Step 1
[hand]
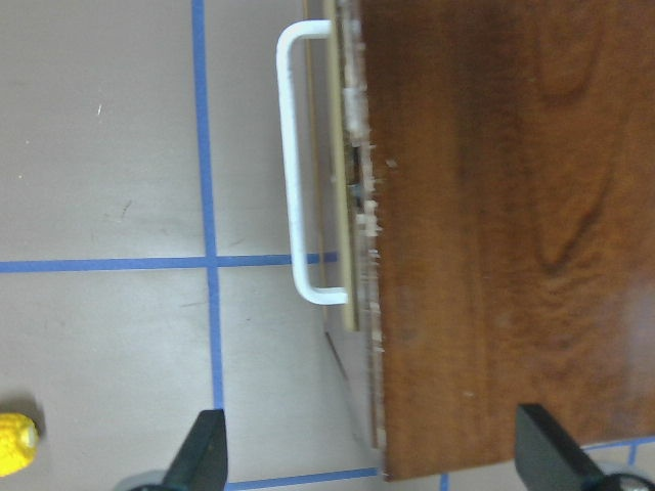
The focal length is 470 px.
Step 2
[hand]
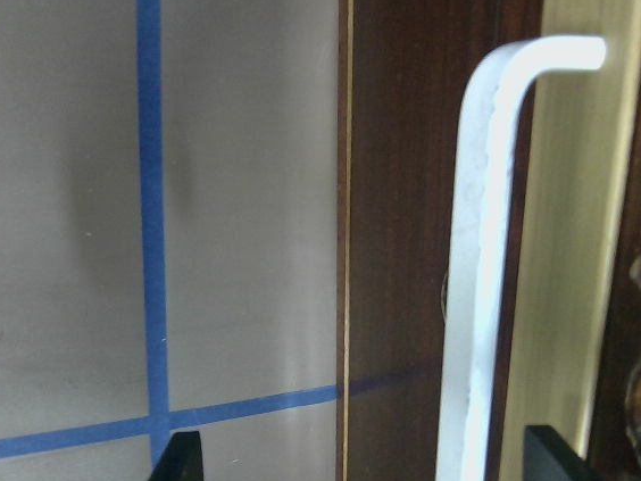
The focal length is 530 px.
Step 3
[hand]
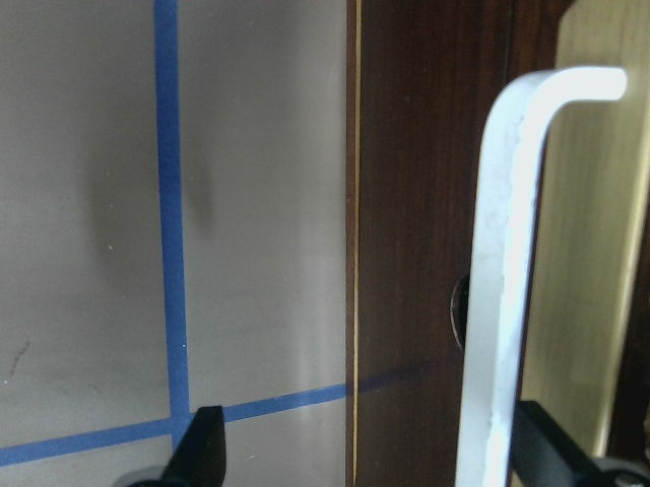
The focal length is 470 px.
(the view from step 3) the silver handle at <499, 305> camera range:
11.9 cm
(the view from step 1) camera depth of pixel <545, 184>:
24.3 cm
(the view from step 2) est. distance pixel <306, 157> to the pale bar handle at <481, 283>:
16.2 cm
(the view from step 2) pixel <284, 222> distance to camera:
27.9 cm
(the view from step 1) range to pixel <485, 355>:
25.5 cm
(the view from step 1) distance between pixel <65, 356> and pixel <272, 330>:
17.7 cm
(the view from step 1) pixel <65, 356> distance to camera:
40.5 cm
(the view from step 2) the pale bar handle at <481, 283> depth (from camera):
13.2 cm
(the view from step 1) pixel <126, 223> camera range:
39.2 cm
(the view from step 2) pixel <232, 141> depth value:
26.0 cm
